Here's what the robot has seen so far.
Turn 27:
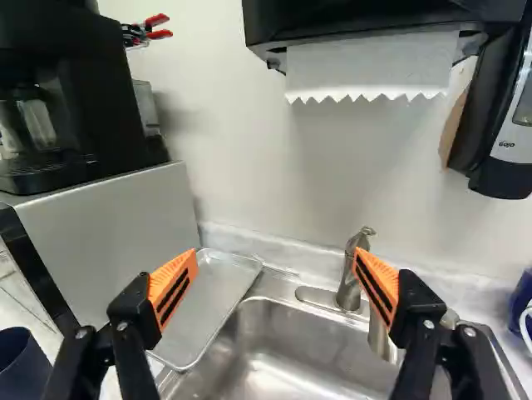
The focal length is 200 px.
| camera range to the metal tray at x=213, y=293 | 21.2 in. |
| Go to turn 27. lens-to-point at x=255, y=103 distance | 19.5 in. |
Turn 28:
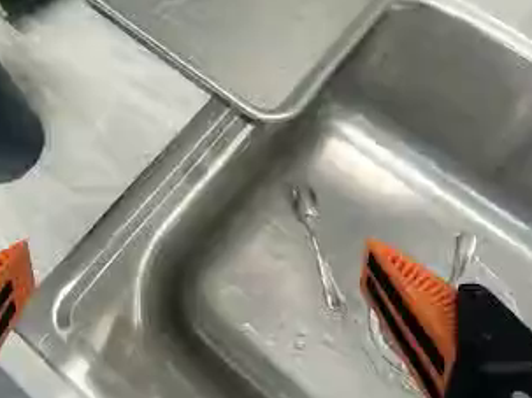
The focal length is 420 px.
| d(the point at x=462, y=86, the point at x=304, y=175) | 7.9 in. |
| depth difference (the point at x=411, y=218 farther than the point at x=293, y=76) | 8.6 in. |
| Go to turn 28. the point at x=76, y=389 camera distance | 11.1 in. |
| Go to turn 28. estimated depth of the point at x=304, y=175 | 22.1 in. |
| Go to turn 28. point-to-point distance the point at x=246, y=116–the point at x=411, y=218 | 12.4 in. |
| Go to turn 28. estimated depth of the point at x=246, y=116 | 13.9 in. |
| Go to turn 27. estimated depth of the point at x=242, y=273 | 23.7 in. |
